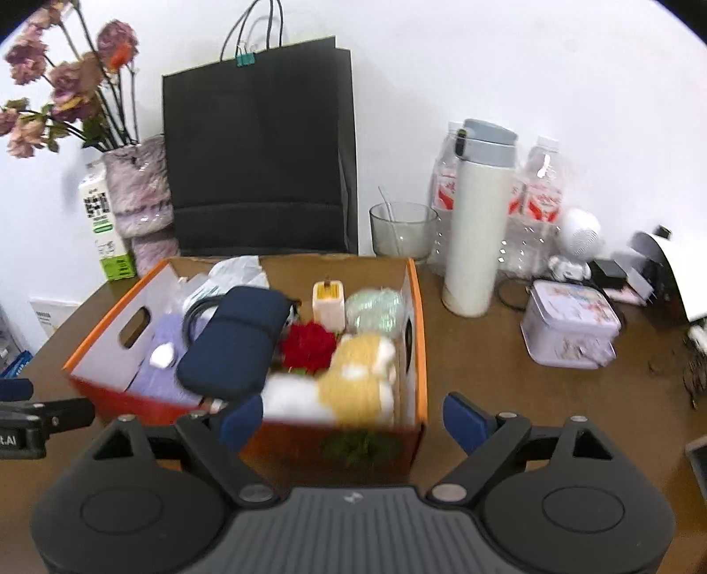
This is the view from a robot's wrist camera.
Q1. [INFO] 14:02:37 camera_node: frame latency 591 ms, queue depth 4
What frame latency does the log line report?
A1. The log line reports a frame latency of 591 ms.

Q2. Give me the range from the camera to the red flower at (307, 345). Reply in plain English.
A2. 31.6cm.

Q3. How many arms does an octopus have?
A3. An octopus has eight arms.

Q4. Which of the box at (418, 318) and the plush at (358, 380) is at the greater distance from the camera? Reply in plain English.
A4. The box is further away.

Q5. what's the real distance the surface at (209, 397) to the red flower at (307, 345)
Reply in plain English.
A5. That's roughly 12.0cm.

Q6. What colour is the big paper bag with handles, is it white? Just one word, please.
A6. Black

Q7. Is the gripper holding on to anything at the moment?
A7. No, the gripper is empty.

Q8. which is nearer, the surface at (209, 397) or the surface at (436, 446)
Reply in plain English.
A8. It's the surface at (209, 397).

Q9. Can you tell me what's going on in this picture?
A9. A robot gripper faces a brown table holding an open box of assorted items, with a paper bag, flowers, bottles and other small things around it.

